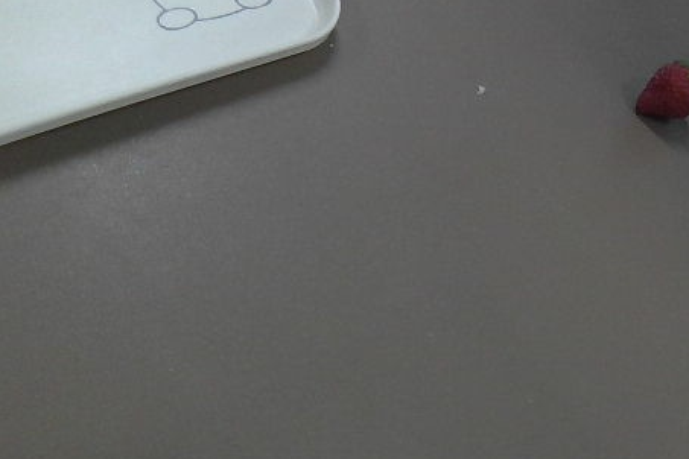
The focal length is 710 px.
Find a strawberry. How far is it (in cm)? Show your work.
Position in the image: (671, 94)
Edge pixels: (669, 64), (669, 117)
Span in the image = 117 - 64 = 53 px
True span ≈ 3.0 cm
Distance = focal length × true span / span in the image = 710 × 3.0 / 53 = 40.2 cm
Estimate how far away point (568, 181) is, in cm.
37.2
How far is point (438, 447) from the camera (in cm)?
28.4
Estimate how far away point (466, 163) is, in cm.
35.4
